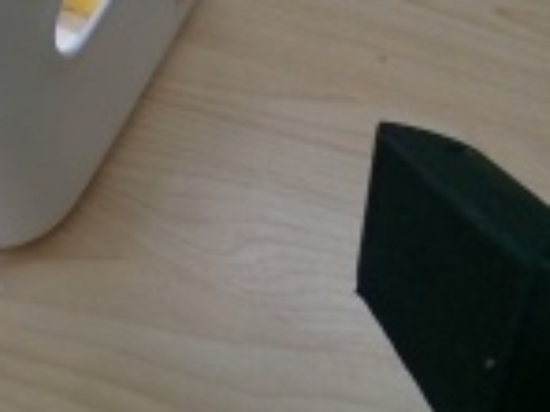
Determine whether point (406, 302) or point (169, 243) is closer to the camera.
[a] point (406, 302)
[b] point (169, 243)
a
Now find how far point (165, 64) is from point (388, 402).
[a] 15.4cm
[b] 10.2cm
a
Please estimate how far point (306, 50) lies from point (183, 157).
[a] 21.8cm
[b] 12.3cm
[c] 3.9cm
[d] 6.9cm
d
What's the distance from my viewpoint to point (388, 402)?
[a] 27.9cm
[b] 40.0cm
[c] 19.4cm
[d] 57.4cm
a
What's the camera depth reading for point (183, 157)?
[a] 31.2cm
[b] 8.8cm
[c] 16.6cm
a
